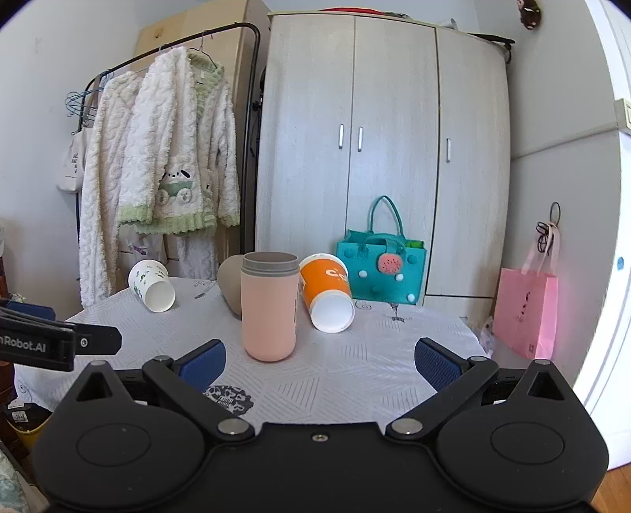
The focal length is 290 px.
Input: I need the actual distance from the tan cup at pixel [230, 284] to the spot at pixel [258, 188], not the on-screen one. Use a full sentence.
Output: The distance separating the tan cup at pixel [230, 284] and the spot at pixel [258, 188] is roughly 30.7 inches.
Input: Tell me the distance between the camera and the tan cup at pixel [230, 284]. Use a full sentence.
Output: The tan cup at pixel [230, 284] sits 16.1 inches from the camera.
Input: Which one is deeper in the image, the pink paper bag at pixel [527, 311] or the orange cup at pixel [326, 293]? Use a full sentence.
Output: Comparing how far the orange cup at pixel [326, 293] and the pink paper bag at pixel [527, 311] are from the camera, the farther is the pink paper bag.
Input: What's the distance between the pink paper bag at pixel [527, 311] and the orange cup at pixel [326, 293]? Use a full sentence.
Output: The direct distance between the pink paper bag at pixel [527, 311] and the orange cup at pixel [326, 293] works out to 30.6 inches.
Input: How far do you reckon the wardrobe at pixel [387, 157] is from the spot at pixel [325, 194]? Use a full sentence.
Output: The spot at pixel [325, 194] lies at a distance from the wardrobe at pixel [387, 157] of about 11.1 inches.
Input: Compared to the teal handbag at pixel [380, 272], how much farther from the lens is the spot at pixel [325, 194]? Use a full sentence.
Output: The extra depth of the spot at pixel [325, 194] over the teal handbag at pixel [380, 272] is 6.4 inches.
